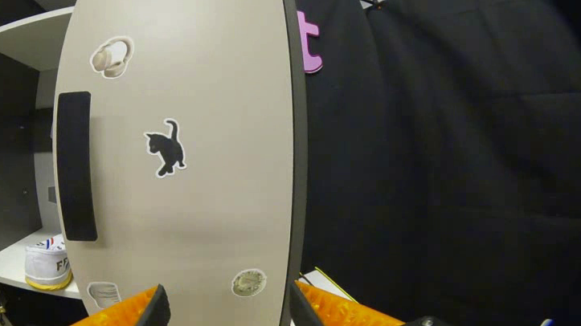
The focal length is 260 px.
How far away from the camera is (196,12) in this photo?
0.26 m

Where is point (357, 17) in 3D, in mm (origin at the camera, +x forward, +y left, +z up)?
(1006, -366, 760)

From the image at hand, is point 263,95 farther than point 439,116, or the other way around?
point 439,116

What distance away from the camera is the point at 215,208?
280mm

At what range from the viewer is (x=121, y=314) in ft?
0.28

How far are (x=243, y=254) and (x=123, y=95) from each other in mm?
258

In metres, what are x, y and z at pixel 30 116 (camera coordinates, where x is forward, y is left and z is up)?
(0.404, 0.667, 0.154)

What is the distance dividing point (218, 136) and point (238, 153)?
32 mm

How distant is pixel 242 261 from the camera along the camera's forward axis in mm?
301

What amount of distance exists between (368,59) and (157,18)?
3.149 ft

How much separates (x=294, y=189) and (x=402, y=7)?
1175mm

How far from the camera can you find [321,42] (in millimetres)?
904

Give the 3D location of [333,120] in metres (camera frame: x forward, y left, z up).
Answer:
(0.900, -0.159, 0.167)

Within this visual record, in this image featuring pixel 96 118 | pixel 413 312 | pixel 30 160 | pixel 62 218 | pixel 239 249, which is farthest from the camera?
pixel 413 312

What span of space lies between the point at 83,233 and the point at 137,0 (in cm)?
31.9

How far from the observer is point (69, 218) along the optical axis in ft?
0.55

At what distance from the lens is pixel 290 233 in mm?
330

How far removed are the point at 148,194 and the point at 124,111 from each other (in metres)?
0.11

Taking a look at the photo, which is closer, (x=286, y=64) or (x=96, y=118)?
(x=96, y=118)

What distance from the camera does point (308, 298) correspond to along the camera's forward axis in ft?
0.41

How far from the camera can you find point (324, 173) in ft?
2.89

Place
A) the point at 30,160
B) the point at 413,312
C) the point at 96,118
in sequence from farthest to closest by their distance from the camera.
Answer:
the point at 413,312 → the point at 30,160 → the point at 96,118

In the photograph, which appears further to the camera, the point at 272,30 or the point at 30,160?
the point at 30,160
